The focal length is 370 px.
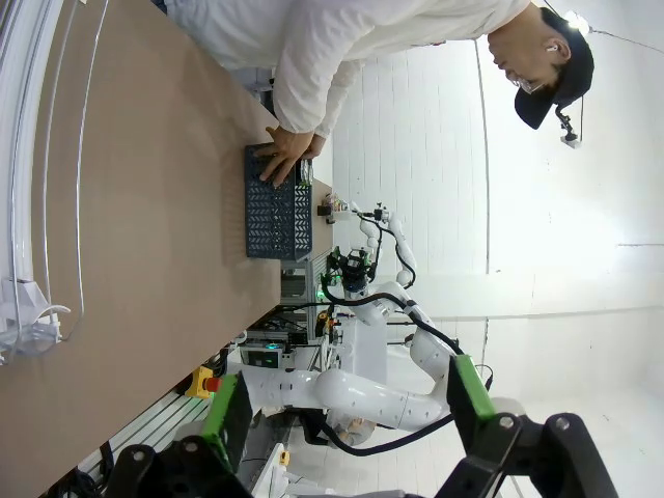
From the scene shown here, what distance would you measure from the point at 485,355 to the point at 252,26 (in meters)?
4.297

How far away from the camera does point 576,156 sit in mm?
3870

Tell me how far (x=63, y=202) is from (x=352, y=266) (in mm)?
902

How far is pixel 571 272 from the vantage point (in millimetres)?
3964

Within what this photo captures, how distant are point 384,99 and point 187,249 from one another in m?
4.170

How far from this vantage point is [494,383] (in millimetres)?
4142

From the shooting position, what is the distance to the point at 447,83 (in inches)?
160.53

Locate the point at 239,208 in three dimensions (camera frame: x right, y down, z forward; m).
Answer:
(-0.236, -0.142, 0.849)

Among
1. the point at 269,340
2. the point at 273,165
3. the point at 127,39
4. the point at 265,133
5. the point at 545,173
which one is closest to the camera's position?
the point at 127,39

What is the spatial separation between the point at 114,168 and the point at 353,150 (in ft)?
13.397

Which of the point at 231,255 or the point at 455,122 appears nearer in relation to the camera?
the point at 231,255

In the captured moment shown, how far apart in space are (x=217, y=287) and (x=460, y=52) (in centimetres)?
463.1

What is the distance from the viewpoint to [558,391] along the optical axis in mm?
4051

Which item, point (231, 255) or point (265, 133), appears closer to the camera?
point (231, 255)

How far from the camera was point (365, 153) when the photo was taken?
4.252 m

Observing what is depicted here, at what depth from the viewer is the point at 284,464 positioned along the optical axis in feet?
4.252

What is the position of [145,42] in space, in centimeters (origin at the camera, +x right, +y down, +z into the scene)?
(-27.8, -32.5, 41.9)

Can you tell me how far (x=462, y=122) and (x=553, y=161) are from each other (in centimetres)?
122.9

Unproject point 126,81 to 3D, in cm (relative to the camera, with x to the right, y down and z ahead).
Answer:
(-28.2, -24.7, 39.6)

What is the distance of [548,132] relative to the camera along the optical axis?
3922mm

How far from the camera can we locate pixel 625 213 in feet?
12.432

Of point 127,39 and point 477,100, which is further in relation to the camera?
point 477,100

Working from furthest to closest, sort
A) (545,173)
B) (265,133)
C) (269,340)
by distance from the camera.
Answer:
(545,173)
(269,340)
(265,133)
